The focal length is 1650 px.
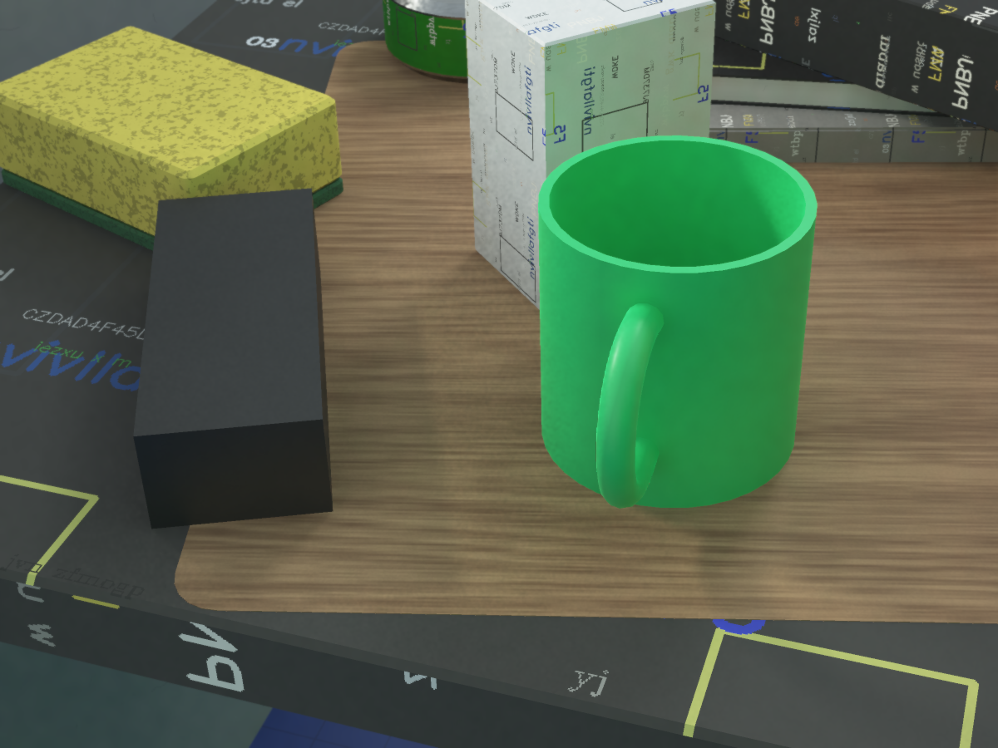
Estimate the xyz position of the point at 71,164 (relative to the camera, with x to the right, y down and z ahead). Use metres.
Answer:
(-0.153, -0.075, 0.591)

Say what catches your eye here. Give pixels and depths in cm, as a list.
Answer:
- sponge (160, 131): 57.5 cm

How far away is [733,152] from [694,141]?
0.47 inches

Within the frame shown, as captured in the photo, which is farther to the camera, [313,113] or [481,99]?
[313,113]

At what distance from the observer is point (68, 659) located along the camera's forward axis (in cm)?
100.8

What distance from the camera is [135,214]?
0.580m

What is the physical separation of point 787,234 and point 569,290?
71mm

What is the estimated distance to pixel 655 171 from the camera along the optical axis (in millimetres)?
483

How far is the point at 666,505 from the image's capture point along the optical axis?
463mm

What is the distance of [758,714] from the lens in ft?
1.313

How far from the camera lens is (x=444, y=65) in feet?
2.241

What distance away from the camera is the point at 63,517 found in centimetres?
46.8

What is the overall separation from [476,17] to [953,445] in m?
0.197

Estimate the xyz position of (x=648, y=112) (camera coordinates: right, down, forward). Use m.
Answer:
(0.047, -0.082, 0.519)

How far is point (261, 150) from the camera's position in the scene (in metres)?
0.572

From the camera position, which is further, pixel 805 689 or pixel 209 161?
pixel 209 161

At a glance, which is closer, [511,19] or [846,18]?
[511,19]

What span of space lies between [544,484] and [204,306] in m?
0.116
